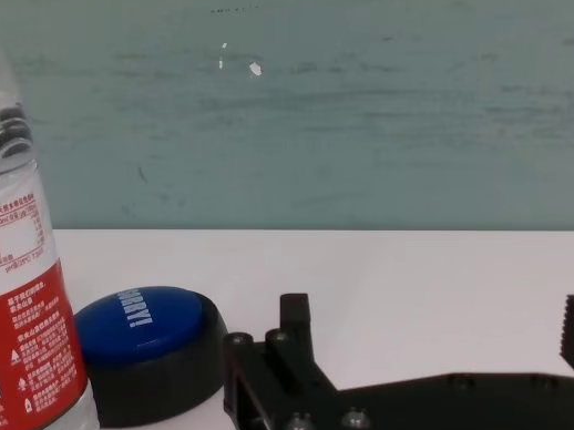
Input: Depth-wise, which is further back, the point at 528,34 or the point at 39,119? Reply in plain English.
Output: Ranking the point at 528,34 and the point at 39,119 by depth, the farther comes out as the point at 39,119.
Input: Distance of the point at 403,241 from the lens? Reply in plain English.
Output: Looking through the camera, the point at 403,241 is about 480 millimetres away.
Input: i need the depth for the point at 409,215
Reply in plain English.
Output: Looking through the camera, the point at 409,215 is about 496 millimetres away.
